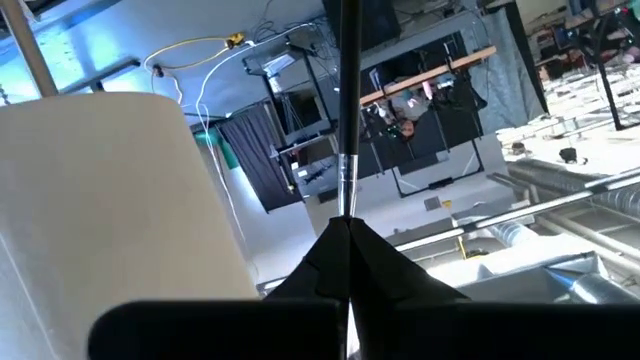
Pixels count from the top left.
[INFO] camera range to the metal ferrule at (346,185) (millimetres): 103
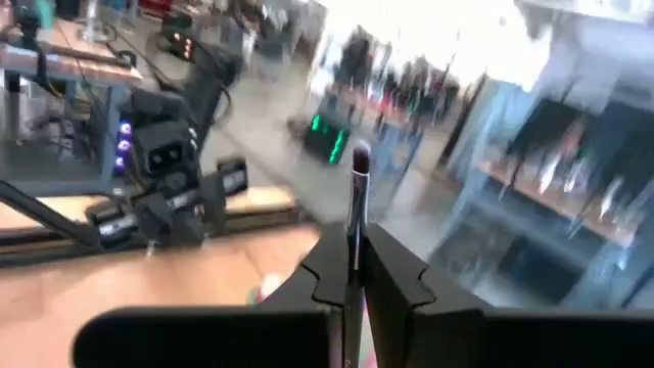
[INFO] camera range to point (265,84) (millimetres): 5307
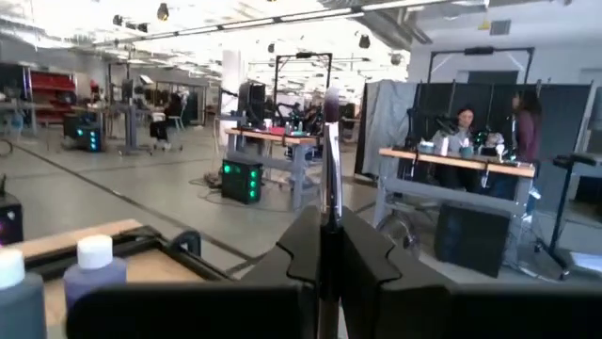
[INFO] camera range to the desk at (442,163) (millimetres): 2637
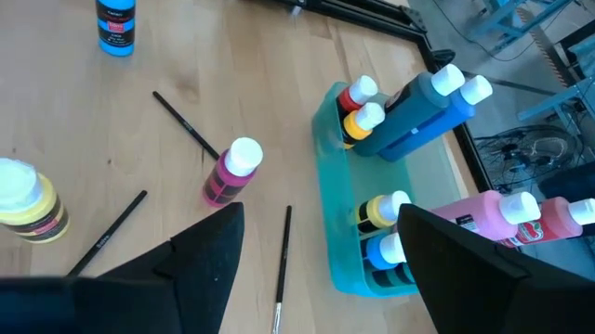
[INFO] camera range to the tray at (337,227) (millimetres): 336
